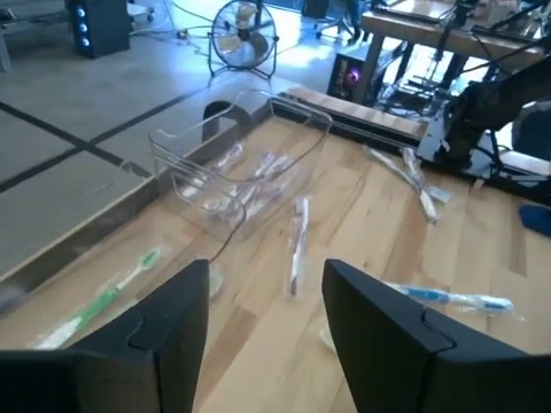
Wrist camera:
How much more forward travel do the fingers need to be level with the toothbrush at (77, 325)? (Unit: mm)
around 211mm

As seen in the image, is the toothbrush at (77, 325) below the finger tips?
yes

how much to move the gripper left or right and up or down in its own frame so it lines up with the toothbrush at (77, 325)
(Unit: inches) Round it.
left by 7in; down by 7in

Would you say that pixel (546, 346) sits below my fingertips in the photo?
yes

